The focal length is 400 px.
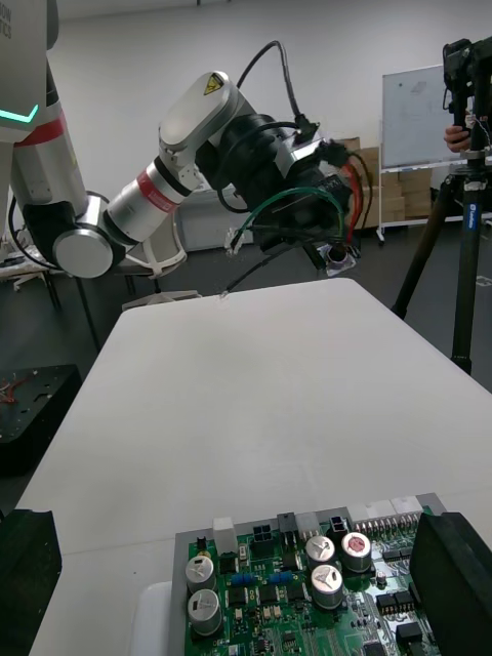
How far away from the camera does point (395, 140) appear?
433.9 cm

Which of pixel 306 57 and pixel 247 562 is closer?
pixel 247 562

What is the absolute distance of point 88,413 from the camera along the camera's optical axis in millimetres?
725

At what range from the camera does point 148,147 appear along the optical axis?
5.00m

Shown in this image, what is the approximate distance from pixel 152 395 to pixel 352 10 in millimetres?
5597

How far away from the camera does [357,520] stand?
273mm

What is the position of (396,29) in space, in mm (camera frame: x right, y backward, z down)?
(1827, -4669, -3520)

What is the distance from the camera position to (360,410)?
633 mm

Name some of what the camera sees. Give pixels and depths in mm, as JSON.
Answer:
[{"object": "board", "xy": [308, 601], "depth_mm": 237}]

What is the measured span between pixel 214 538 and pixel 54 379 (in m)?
2.09

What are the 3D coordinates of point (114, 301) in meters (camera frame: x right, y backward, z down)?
(-1.182, -3.782, -0.256)

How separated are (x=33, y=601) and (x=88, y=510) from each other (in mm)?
480

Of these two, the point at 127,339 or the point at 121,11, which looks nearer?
the point at 127,339

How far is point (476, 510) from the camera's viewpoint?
0.44 metres

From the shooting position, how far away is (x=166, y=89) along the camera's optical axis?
15.838ft

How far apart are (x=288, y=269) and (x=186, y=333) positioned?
11.215ft

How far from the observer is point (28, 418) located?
1.81 metres
